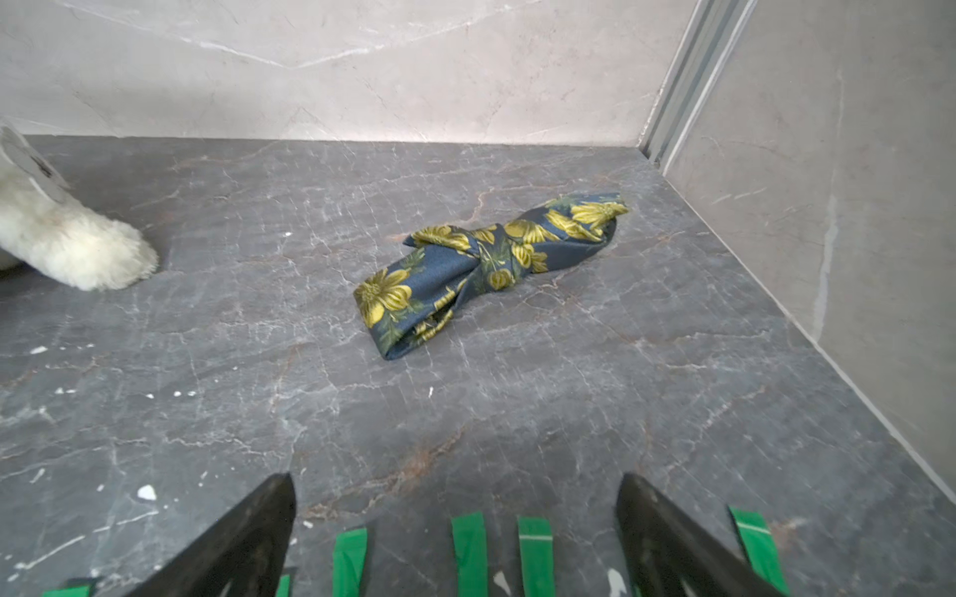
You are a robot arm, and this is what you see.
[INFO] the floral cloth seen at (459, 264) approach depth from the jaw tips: 138mm.
